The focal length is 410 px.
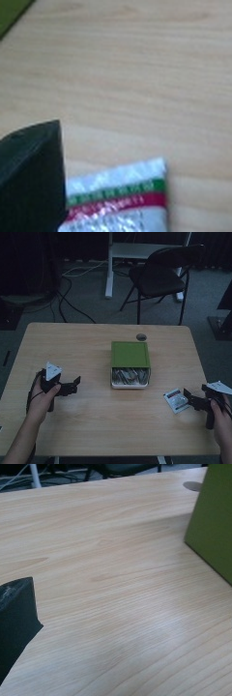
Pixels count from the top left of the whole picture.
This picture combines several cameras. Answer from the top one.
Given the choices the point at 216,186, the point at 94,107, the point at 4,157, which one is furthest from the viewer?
the point at 94,107

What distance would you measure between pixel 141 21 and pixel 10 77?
81mm

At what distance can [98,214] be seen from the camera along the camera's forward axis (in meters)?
0.153

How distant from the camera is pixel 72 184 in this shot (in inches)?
6.75

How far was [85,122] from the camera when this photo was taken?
0.200 m

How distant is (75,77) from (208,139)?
0.275 ft

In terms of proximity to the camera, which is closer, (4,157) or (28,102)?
(4,157)

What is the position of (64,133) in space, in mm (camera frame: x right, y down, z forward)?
(-23, 9, 199)

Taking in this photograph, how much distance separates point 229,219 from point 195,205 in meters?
0.015

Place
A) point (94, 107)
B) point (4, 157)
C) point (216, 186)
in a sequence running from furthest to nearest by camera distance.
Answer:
point (94, 107) → point (216, 186) → point (4, 157)

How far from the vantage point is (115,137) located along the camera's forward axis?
18.9 centimetres

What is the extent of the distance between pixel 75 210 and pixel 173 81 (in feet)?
0.274

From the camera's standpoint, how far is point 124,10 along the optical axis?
25.7cm

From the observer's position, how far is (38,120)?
0.684ft

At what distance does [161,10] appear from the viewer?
24.8cm

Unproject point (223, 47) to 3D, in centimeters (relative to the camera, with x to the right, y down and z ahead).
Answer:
(5.8, -3.7, 21.3)

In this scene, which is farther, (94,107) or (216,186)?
(94,107)

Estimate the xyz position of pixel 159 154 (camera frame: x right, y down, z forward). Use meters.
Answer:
(0.020, 0.017, 0.177)

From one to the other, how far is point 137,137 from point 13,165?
0.374 ft

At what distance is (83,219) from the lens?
0.504ft

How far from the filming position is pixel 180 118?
0.187 metres
